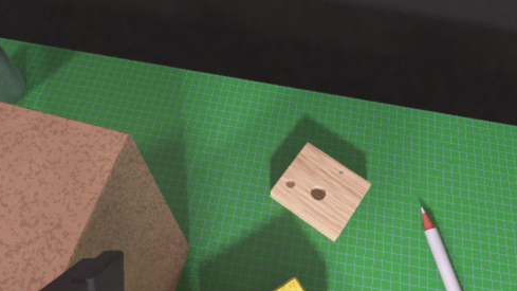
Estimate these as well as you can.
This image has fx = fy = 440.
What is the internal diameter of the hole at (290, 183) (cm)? 1.0cm
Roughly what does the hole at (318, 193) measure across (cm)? 1.6cm
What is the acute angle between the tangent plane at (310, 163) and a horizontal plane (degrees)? 0 deg
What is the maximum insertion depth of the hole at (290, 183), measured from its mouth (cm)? 0.4cm
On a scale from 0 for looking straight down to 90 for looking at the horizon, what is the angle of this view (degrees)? 25 deg
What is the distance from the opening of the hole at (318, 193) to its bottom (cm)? 1.5cm
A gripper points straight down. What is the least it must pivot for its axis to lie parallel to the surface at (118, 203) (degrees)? 0 deg
